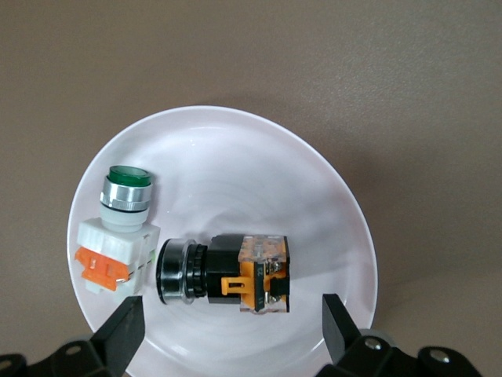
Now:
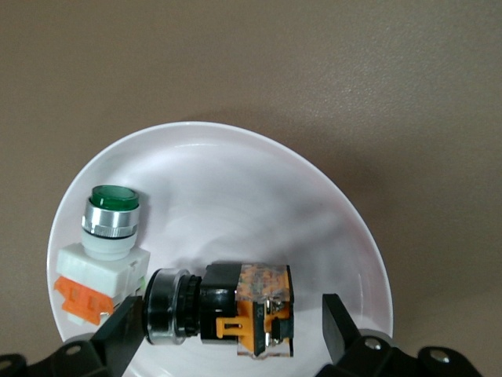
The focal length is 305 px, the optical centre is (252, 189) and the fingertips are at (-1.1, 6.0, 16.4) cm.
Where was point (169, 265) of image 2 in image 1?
[178, 237]
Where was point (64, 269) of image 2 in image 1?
[84, 240]
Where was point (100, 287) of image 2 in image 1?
[116, 255]
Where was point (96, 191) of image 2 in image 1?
[113, 169]
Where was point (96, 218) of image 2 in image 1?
[114, 193]
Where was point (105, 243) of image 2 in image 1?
[121, 215]
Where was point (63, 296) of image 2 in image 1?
[83, 265]
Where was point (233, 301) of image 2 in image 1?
[236, 263]
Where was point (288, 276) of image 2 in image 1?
[285, 244]
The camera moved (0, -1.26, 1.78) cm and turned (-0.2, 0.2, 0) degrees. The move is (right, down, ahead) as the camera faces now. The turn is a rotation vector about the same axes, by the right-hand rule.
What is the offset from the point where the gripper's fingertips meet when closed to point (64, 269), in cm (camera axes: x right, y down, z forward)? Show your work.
Same point in image 1: (84, 240)
Lens distortion: small
Without the rotation = (84, 240) rotated by (0.2, -0.2, 0) degrees = (83, 239)
Shift in y = 239 − 269 = -30 px
Pixels from centre = 239 − 189 = 50 px
Depth = (focal length × move down − pixels from centre × move ahead) / shift = (305 × (-1.26) − 50 × 1.78) / (-30) = (-384.3 − 89) / (-30) = -473.3 / (-30) = 15.8 cm
Right of the camera ≈ -9.9 cm
Down from the camera ≈ 4.2 cm
Offset = (right, down, depth) − fingertips = (-9.9, 4.2, 15.8) − (-1.1, 6.0, 16.4) = (-8.8, -1.8, -0.6) cm
Is that point where the fingertips would close? no
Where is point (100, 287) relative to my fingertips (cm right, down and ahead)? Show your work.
Same point in image 1: (116, 255)
Lens distortion: small
Without the rotation = (116, 255) rotated by (0.2, -0.2, 0) degrees = (115, 254)
Shift in y = 254 − 287 = -33 px
Pixels from centre = 254 − 189 = 65 px
Depth = (focal length × move down − pixels from centre × move ahead) / shift = (305 × (-1.26) − 65 × 1.78) / (-33) = (-384.3 − 115.7) / (-33) = -500 / (-33) = 15.2 cm
Right of the camera = (x − centre x) × depth / focal length = (100 − 252) × 15.2 / 305 = -7.6 cm
Down from the camera = (y − centre y) × depth / focal length = (287 − 189) × 15.2 / 305 = 4.9 cm
Offset = (right, down, depth) − fingertips = (-7.6, 4.9, 15.2) − (-1.1, 6.0, 16.4) = (-6.5, -1.1, -1.2) cm
Is that point where the fingertips would close? no
